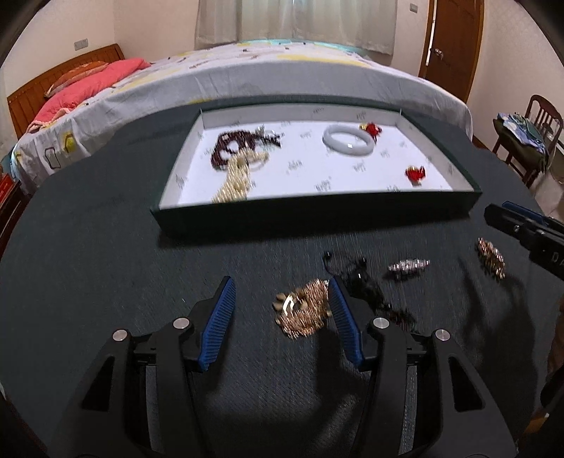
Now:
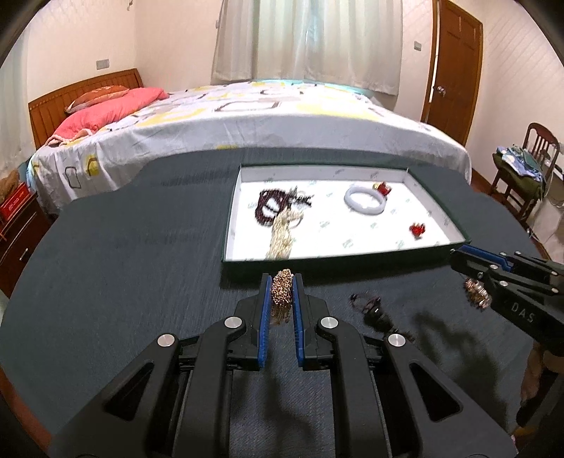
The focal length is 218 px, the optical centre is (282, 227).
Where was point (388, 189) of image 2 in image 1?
[378, 130]
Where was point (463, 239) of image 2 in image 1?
[471, 188]
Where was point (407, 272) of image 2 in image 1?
[403, 224]
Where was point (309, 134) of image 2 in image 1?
[289, 80]
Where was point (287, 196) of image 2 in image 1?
[252, 137]
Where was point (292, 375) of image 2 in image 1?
[235, 364]
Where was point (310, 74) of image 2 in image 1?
[298, 34]
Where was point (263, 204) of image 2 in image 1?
[222, 147]
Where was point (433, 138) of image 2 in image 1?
[430, 88]
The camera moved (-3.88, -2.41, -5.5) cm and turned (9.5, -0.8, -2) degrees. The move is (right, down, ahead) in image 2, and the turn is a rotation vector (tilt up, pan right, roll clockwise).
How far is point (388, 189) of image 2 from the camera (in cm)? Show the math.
Same point in image 1: (378, 130)
Lens distortion: too large to triangulate
Depth ~ 35.3 cm
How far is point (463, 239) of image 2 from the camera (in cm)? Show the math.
Same point in image 1: (471, 188)
Lens distortion: too large to triangulate
Depth ~ 23.8 cm
